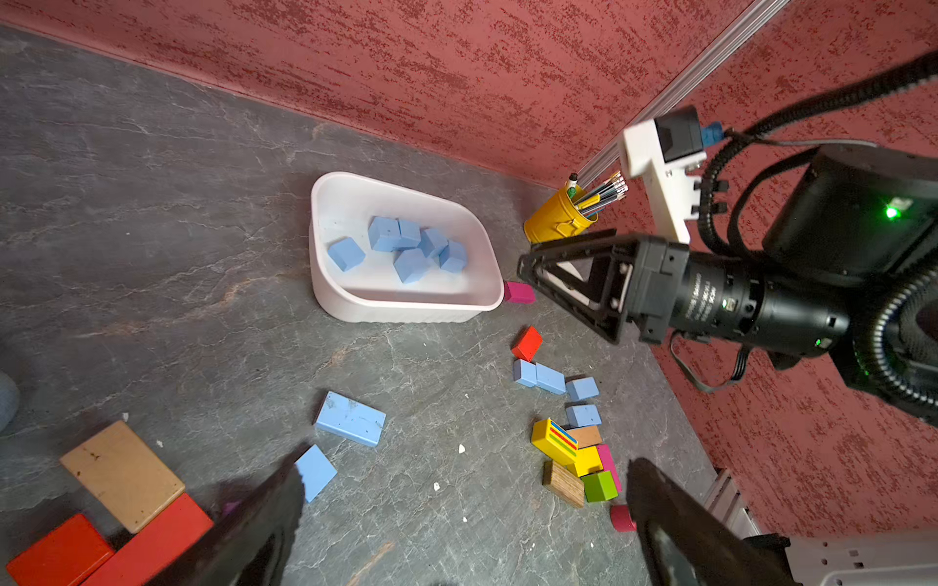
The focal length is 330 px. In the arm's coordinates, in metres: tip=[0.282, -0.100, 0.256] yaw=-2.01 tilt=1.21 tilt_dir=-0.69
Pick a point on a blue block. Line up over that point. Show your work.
Blue block: pixel (356, 422)
Where the gripper would land: (290, 533)
Offset right in the image ~ 0.032 m
Offset up in the image ~ 0.081 m
Image right, in the arm's axes = (cos(yaw), sin(yaw)) = (cos(-2.01), sin(-2.01)) = (-0.425, -0.905)
Image up, in the arm's axes = (-sin(yaw), cos(yaw)) = (0.905, -0.425)
Move = offset right * image right + offset up * image up = 0.032 * (-0.425, -0.905) + 0.081 * (0.905, -0.425) = (0.060, -0.063) m
Goal = tip + move = (0.282, -0.100) + (0.060, -0.063) = (0.342, -0.163) m
Distance to move = sqrt(0.060**2 + (-0.063)**2) = 0.087 m
Lined up before the move (within 0.02 m)? 0.087 >= 0.02, so no
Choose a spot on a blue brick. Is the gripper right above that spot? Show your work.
Blue brick: pixel (347, 253)
Where the gripper would land: (290, 533)
Offset right in the image ~ -0.019 m (as if seen from straight overhead; perspective puts the point's pixel right of the landing spot)
Offset up in the image ~ 0.253 m
Image right, in the arm's axes = (cos(yaw), sin(yaw)) = (cos(-2.01), sin(-2.01)) = (-0.425, -0.905)
Image up, in the arm's axes = (-sin(yaw), cos(yaw)) = (0.905, -0.425)
Move = offset right * image right + offset up * image up = -0.019 * (-0.425, -0.905) + 0.253 * (0.905, -0.425) = (0.237, -0.090) m
Goal = tip + move = (0.282, -0.100) + (0.237, -0.090) = (0.519, -0.190) m
Distance to move = sqrt(0.237**2 + (-0.090)**2) = 0.254 m
Lined up (within 0.02 m)? 0.254 >= 0.02, so no
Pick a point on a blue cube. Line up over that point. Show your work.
Blue cube: pixel (386, 228)
Where the gripper would land: (290, 533)
Offset right in the image ~ 0.016 m
Offset up in the image ~ 0.300 m
Image right, in the arm's axes = (cos(yaw), sin(yaw)) = (cos(-2.01), sin(-2.01)) = (-0.425, -0.905)
Image up, in the arm's axes = (-sin(yaw), cos(yaw)) = (0.905, -0.425)
Move = offset right * image right + offset up * image up = 0.016 * (-0.425, -0.905) + 0.300 * (0.905, -0.425) = (0.265, -0.142) m
Goal = tip + move = (0.282, -0.100) + (0.265, -0.142) = (0.547, -0.242) m
Distance to move = sqrt(0.265**2 + (-0.142)**2) = 0.301 m
Lined up before the move (within 0.02 m)? 0.301 >= 0.02, so no
